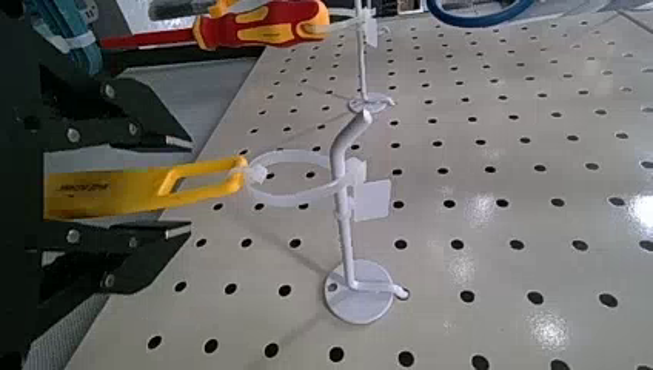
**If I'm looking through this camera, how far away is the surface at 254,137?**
0.271 meters

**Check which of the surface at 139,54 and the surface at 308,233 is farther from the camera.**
the surface at 139,54

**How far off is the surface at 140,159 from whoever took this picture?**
0.325 meters

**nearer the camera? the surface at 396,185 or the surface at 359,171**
the surface at 359,171

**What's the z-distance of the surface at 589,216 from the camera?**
0.173 meters

